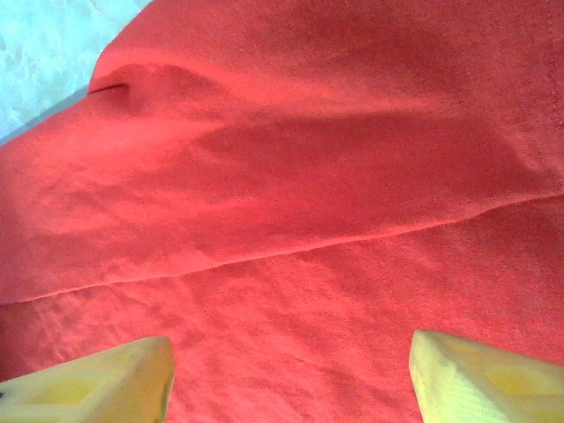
(1) Pixel column 111, row 214 nearer to the lens than pixel column 538, row 98? (Y/N)
Solution: N
(2) Range to pixel column 181, row 226 (inches)?
Solution: 6.7 inches
(3) Estimate the extra distance from the camera to pixel column 291, row 236 compared with pixel column 393, row 98. (Unit: inches)
Solution: 1.1 inches
(4) Distance of pixel column 337, row 31 from camera < 2.3 inches? (Y/N)
Solution: N
(5) Give me the range from the camera to pixel column 554, row 57. (Unit: inches)
Solution: 3.8 inches
